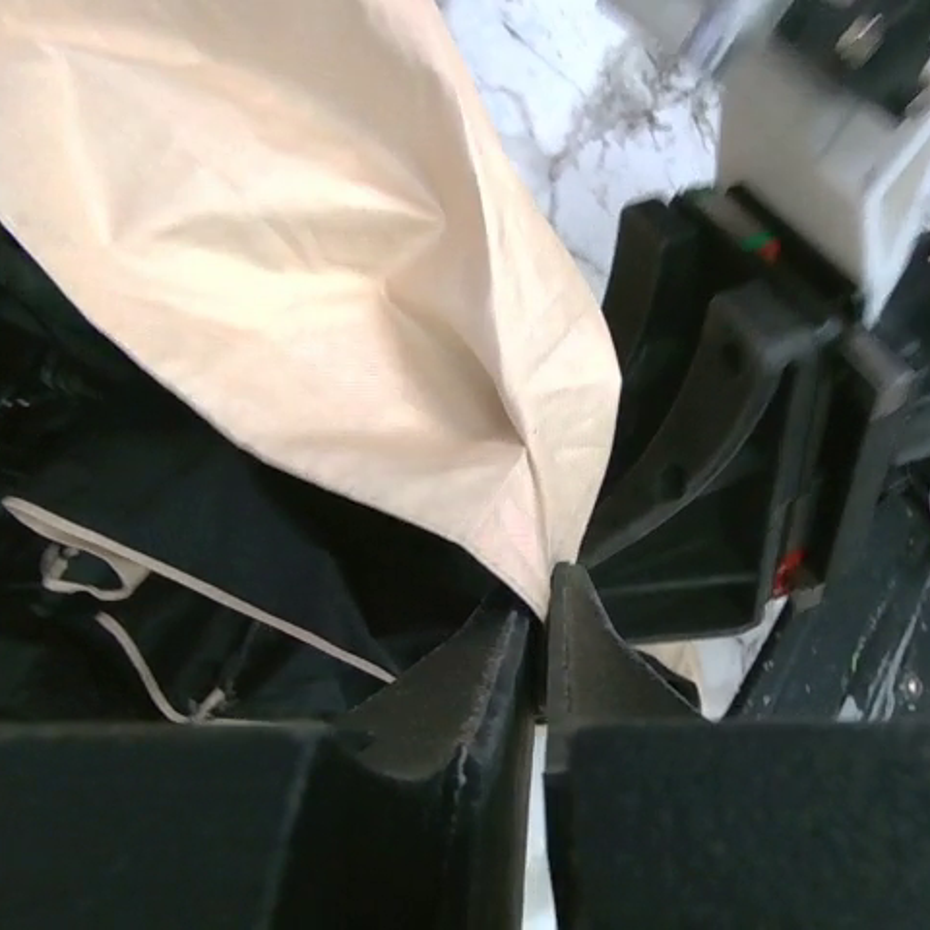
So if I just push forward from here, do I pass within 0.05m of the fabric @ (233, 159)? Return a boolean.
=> False
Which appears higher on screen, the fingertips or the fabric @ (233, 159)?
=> The fabric @ (233, 159) is higher in the photo.
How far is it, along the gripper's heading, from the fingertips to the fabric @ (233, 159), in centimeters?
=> 4.4cm in the pointing direction.
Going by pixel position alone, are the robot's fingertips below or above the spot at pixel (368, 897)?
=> In the shot, the robot's fingertips are above the spot at pixel (368, 897).
